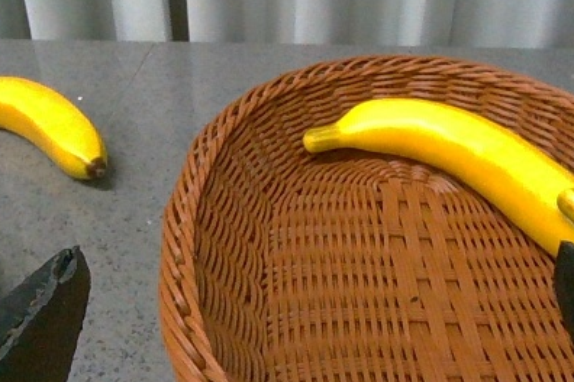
Getting the TCP in line with the wicker basket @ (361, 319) takes 42 mm to the right and 149 mm down.
Straight-line range from the fingertips to the banana @ (22, 107): 370 mm.
The fingertips would come level with the wicker basket after a forward move of 120 mm.
